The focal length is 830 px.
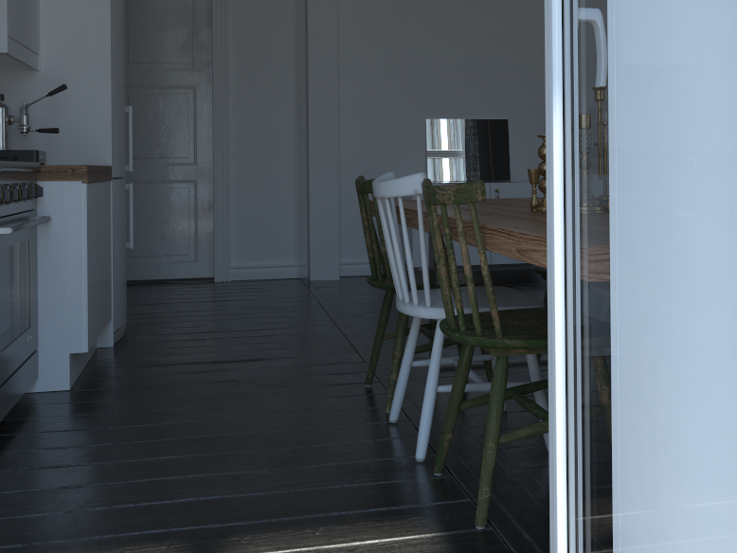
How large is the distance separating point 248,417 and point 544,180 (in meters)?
1.30

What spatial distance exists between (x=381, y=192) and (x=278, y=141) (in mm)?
4023

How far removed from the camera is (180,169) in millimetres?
6352

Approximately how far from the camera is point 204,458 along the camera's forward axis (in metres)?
2.59

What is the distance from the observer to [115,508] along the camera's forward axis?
2.24 metres

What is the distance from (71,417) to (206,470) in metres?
0.79

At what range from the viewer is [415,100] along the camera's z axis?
6.56m

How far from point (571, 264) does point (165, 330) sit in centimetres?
357

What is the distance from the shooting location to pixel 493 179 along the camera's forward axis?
670 cm

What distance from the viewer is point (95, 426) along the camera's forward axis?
292 cm

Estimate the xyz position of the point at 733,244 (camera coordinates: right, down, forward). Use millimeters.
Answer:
(6493, -552, 14647)

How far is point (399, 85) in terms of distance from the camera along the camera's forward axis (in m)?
6.52

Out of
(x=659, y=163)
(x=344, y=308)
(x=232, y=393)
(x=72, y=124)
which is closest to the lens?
(x=232, y=393)

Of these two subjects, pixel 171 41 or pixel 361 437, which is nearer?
pixel 361 437

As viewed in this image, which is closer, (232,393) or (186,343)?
(232,393)

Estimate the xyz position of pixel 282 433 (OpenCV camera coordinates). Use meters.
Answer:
(-0.28, 0.50, 2.81)

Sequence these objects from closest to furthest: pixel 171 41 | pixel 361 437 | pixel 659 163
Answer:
1. pixel 361 437
2. pixel 171 41
3. pixel 659 163

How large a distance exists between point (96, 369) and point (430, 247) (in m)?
1.53

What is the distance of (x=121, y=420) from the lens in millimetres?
2981

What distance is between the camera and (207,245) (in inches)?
255

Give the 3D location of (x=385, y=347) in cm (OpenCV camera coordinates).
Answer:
(8, 33, 401)

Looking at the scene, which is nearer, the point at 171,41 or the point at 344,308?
the point at 344,308

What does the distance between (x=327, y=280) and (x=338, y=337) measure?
2.11m
